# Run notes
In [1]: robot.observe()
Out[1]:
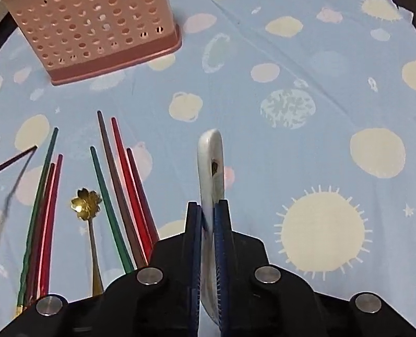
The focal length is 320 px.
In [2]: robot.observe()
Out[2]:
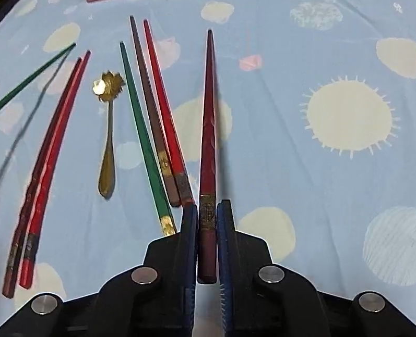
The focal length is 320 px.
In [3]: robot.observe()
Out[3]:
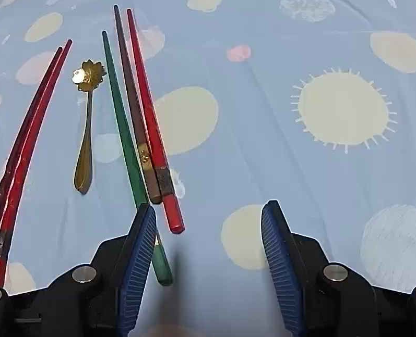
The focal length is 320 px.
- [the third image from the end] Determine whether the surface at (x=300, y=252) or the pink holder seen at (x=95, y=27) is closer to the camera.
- Looks like the surface at (x=300, y=252).
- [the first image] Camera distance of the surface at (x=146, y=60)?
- Close to 37cm.
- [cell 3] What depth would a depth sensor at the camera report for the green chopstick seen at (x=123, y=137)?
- Depth: 21cm.
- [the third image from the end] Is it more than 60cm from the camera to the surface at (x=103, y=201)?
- no
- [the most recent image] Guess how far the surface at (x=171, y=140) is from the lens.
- Its depth is about 20cm.
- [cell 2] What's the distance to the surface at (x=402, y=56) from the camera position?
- Around 22cm.
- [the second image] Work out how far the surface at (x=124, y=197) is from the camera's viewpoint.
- Estimated at 21cm.
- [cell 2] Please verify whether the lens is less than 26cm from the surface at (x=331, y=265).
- yes
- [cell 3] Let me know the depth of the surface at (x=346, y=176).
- It's about 17cm away.
